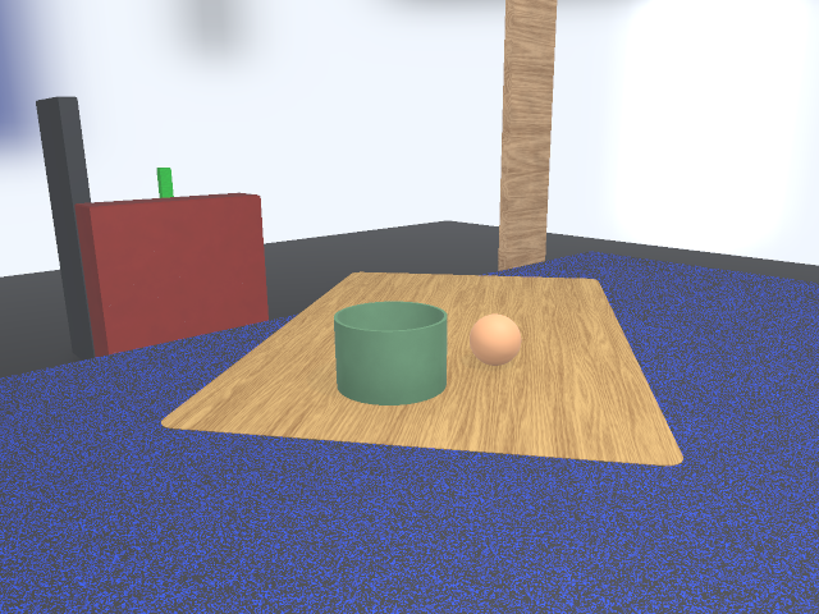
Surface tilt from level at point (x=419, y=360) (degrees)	89 deg
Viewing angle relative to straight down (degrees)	75 deg
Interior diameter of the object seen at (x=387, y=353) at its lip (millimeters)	107 millimeters
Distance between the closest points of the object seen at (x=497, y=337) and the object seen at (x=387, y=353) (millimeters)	42 millimeters
